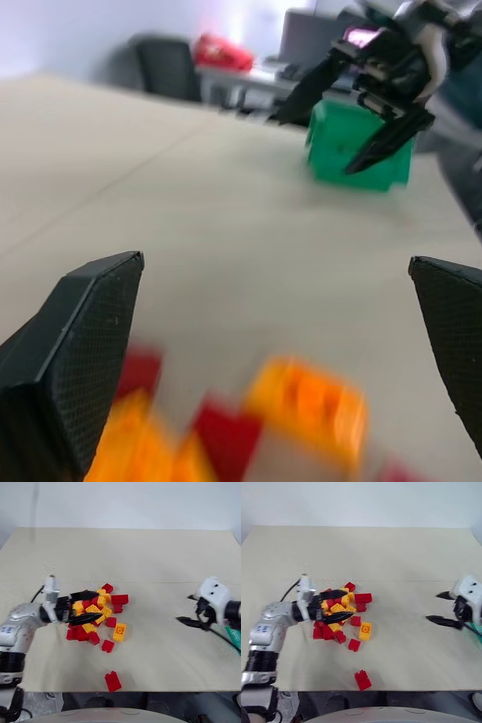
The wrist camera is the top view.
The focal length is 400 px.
Prompt: Which one is deeper in the image, the spot at pixel (160, 466) or the spot at pixel (375, 110)?
Response: The spot at pixel (375, 110)

Prompt: Depth estimate for the spot at pixel (13, 244), please.
Response: 0.302 metres

Prompt: Give me the depth of the spot at pixel (398, 108).
Response: 0.326 metres

Prompt: which is nearer, the spot at pixel (110, 318) or the spot at pixel (283, 408)
Response: The spot at pixel (110, 318)

Prompt: What's the z-distance of the spot at pixel (84, 357) from the camera?
Response: 0.067 metres

Prompt: Between the spot at pixel (84, 357) and the spot at pixel (283, 408), what's the distance?
Response: 0.129 metres

Prompt: Taking depth into account, what's the distance between the spot at pixel (13, 244) and the spot at pixel (398, 108)?
Response: 0.326 metres

